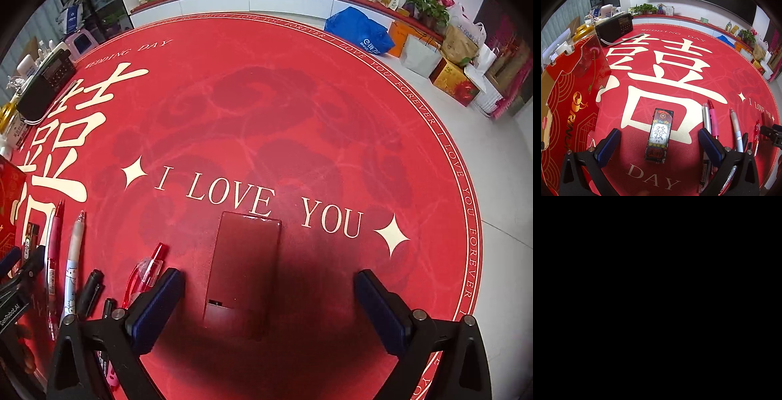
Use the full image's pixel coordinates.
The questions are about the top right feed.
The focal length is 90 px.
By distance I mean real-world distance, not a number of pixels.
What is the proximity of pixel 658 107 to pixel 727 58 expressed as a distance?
0.268 m

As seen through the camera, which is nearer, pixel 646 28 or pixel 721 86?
pixel 721 86

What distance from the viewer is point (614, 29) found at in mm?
210

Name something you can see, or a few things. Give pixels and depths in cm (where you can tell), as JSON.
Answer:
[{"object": "black radio", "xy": [615, 28], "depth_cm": 21.1}, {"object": "large red gift box", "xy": [569, 104]}, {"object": "white pen", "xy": [736, 129]}, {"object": "silver pen", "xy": [706, 119], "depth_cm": 11.2}, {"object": "red round mat", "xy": [676, 84], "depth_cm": 14.8}, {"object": "flat patterned box", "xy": [659, 136], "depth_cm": 10.2}]

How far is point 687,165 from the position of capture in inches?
3.64

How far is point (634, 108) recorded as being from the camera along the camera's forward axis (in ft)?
0.422

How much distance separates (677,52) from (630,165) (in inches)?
9.31

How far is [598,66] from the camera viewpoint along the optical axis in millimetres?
115

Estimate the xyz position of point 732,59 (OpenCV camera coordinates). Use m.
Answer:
(0.236, -0.138, 0.203)

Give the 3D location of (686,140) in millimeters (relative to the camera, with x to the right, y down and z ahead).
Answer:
(35, 47, 108)

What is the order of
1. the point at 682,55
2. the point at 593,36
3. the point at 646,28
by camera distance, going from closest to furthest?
the point at 593,36 → the point at 682,55 → the point at 646,28

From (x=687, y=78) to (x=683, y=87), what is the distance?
23 millimetres

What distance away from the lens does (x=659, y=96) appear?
5.43 inches

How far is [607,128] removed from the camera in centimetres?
11.4

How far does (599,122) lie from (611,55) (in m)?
0.180

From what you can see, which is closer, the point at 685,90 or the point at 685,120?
the point at 685,120

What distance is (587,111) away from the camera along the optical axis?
0.320 ft

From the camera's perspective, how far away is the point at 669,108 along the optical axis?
128 mm
